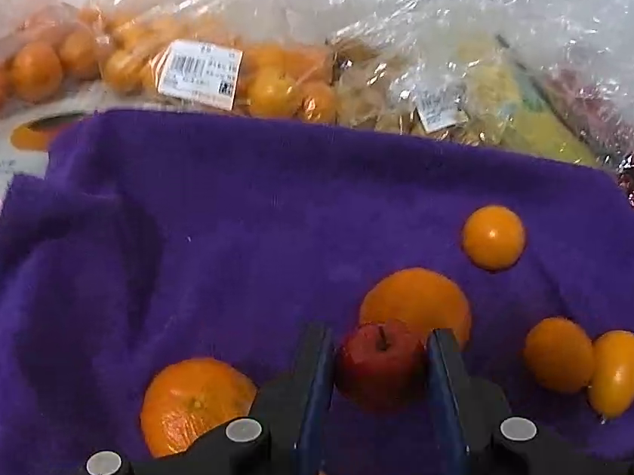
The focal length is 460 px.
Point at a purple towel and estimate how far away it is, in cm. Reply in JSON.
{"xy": [206, 244], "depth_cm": 20.4}
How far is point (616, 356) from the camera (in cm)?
19.1
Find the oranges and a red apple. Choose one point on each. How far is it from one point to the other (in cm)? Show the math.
Oranges: pixel (415, 304), depth ≈ 16.8 cm
Red apple: pixel (383, 361), depth ≈ 11.2 cm
Gap in the image plane ≈ 1.3 cm
Depth gap = 16.8 - 11.2 = 5.6 cm
Distance = √(gap in the image plane² + depth gap²) = √(1.3² + 5.6²) = 5.7 cm
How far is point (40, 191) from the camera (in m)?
0.137
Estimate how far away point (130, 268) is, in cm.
17.0
